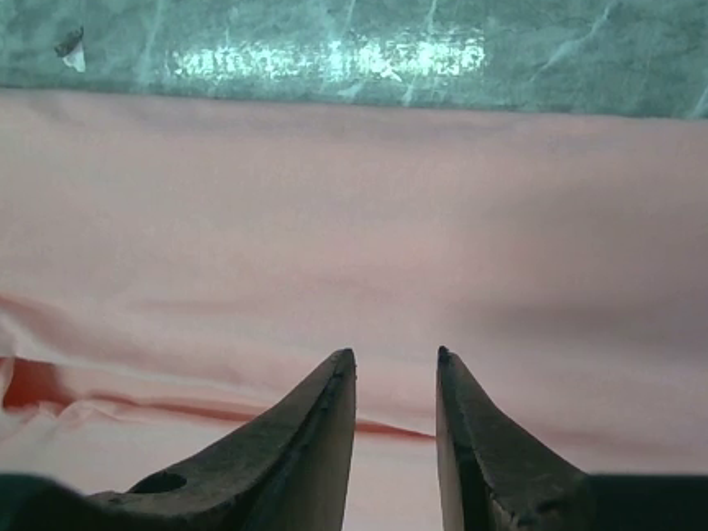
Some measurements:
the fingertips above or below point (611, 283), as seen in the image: below
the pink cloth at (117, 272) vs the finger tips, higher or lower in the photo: higher
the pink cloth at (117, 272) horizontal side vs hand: left
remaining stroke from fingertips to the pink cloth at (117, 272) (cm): 6.9
